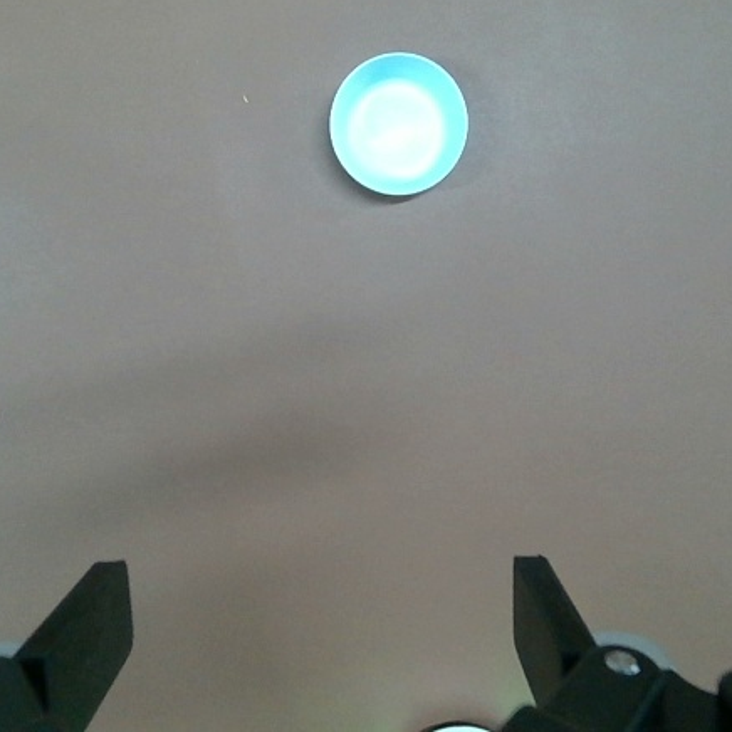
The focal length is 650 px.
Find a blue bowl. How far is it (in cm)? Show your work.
Location: (398, 126)
Edge pixels: (348, 175), (449, 74)
Span in the image = sqrt((449 - 348)^2 + (175 - 74)^2) = 143 px
Actual span ≈ 12.4 cm
Depth = focal length * actual span / span in the image = 650 * 12.4 / 143 = 56.4 cm
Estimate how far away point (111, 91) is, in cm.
59.4
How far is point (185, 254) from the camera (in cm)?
61.8
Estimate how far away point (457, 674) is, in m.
0.69
